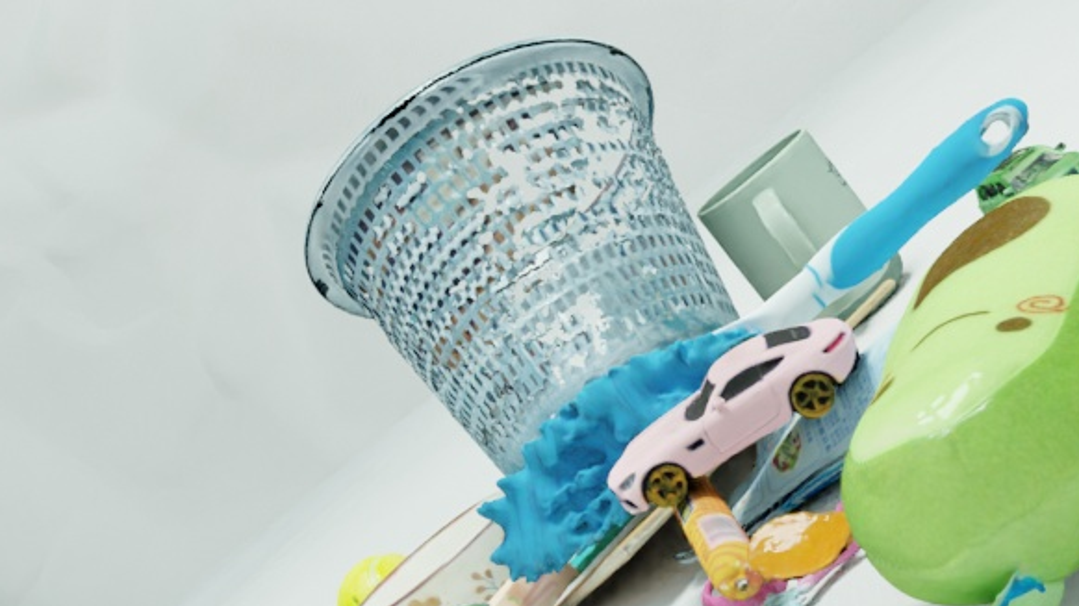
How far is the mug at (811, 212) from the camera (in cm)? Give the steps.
Edge pixels: (740, 172), (855, 315)
Real span ~ 10.7 cm
Span in the image = sqrt((855 - 740)**2 + (315 - 172)**2) = 184 px
Focal length ~ 1700 px
Distance from the camera = focal length * real span / span in the image = 1700 * 10.7 / 184 = 98.9 cm
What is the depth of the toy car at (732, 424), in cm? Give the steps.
Edge pixels: (607, 486), (853, 334)
Real span ~ 12.1 cm
Span in the image = sqrt((853 - 607)**2 + (486 - 334)**2) = 289 px
Distance from the camera = focal length * real span / span in the image = 1700 * 12.1 / 289 = 71.2 cm
